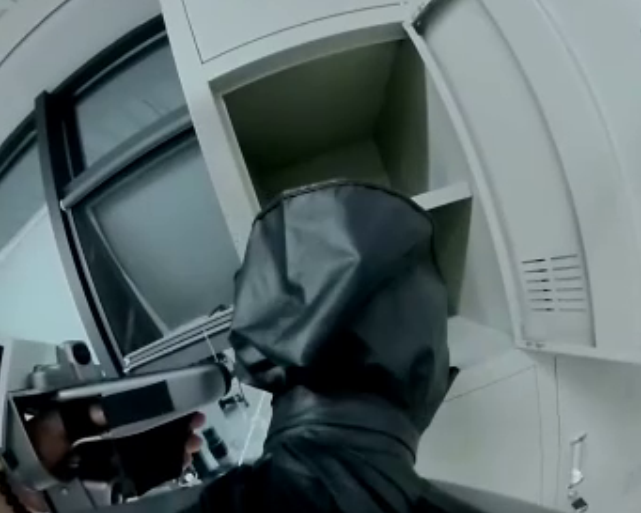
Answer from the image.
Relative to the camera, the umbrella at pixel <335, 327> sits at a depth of 3.5 inches.
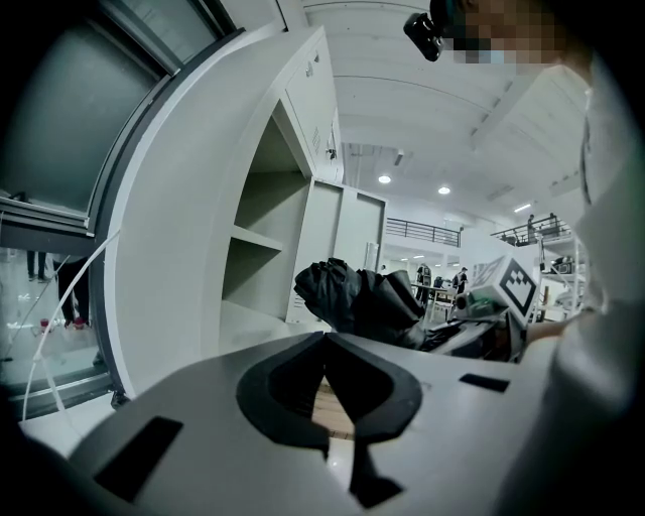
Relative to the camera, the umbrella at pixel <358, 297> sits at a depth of 6.3 inches.
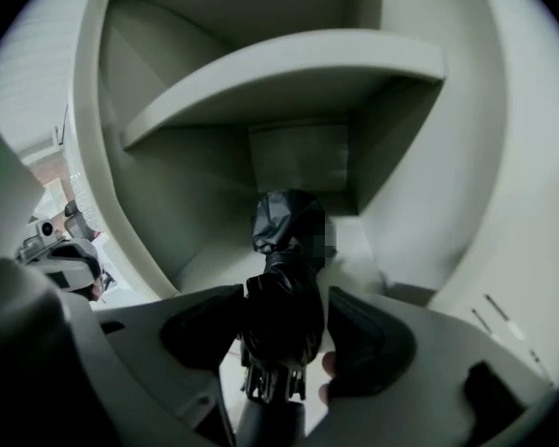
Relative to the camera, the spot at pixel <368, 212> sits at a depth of 8.6 inches.
